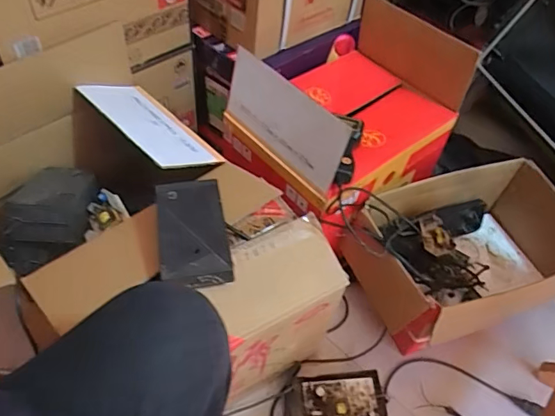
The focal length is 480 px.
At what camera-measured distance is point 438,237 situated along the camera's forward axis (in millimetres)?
977

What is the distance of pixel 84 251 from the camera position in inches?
27.05

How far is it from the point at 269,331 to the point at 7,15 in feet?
1.934

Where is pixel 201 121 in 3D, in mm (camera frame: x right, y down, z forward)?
(-182, -207, 1132)

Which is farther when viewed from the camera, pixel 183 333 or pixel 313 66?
pixel 313 66

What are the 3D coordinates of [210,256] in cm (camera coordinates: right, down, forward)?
(-8.7, 6.3, 61.2)

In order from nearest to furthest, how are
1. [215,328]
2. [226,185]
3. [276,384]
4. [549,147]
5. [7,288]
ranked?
1. [215,328]
2. [7,288]
3. [226,185]
4. [276,384]
5. [549,147]

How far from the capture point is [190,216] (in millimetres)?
652

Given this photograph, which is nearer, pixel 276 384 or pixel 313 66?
pixel 276 384

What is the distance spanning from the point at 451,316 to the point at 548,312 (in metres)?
0.399

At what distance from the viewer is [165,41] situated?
3.061 ft

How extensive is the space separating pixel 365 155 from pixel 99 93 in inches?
19.28

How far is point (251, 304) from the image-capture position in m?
0.638

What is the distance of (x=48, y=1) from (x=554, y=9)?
99.0 centimetres

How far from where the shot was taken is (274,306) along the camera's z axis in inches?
25.31

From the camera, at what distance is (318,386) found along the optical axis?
33.14 inches

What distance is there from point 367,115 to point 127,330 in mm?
721

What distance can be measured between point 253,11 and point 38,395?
2.456 feet

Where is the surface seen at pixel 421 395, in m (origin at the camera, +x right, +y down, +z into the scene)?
(0.258, 0.337, 0.865)

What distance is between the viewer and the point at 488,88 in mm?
1239

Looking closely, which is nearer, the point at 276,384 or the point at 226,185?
the point at 226,185

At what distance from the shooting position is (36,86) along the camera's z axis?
2.585ft

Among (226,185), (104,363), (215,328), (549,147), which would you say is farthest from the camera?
(549,147)
